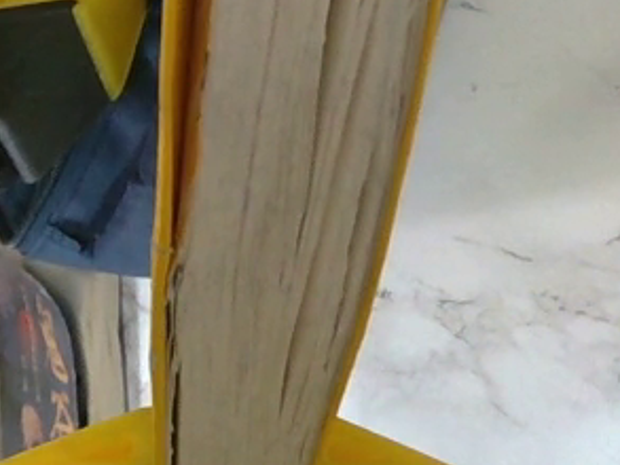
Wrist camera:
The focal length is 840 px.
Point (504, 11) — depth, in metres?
approximately 0.227 metres
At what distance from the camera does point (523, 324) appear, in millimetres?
approximately 239 millimetres
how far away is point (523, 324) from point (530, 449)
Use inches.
approximately 1.4 inches
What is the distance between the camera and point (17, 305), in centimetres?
approximately 47.4 centimetres
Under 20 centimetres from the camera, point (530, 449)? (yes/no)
no
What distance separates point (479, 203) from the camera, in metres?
approximately 0.243 metres
